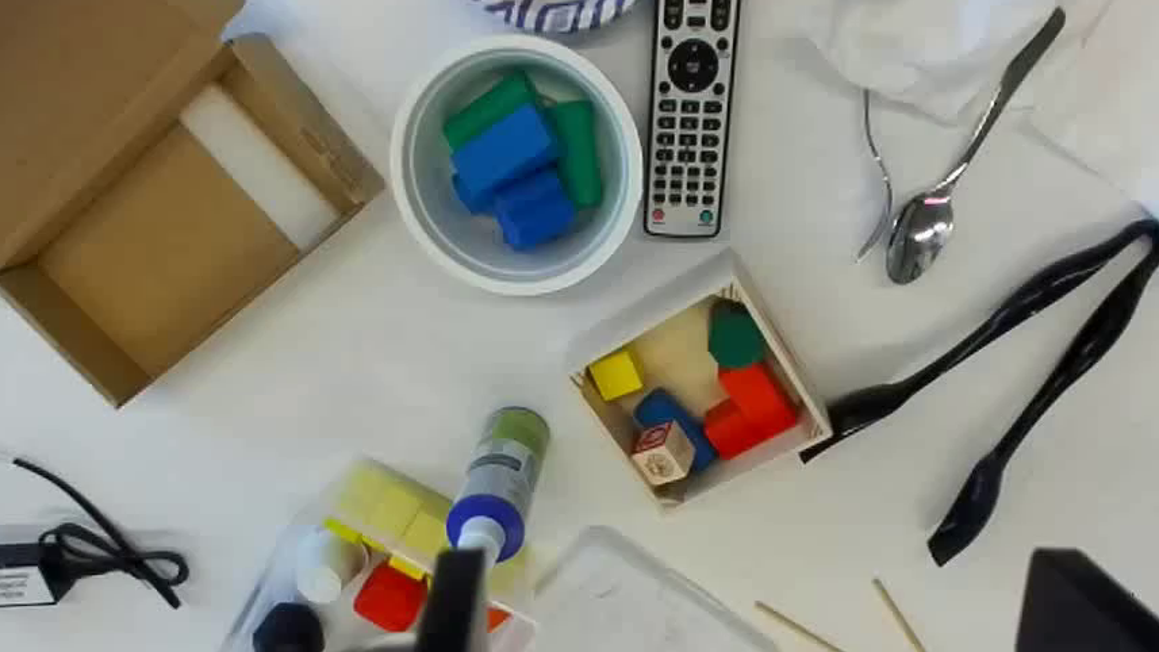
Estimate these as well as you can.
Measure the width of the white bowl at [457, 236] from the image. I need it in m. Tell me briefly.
The white bowl at [457, 236] is approximately 0.162 metres in width.

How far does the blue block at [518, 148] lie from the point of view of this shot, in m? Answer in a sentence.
The camera sees the blue block at [518, 148] at a depth of 0.594 metres.

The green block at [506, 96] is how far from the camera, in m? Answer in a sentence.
Measured from the camera, the green block at [506, 96] is 0.604 metres away.

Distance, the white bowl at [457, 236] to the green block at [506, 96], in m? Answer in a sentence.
The segment joining the white bowl at [457, 236] and the green block at [506, 96] has a length of 0.104 metres.

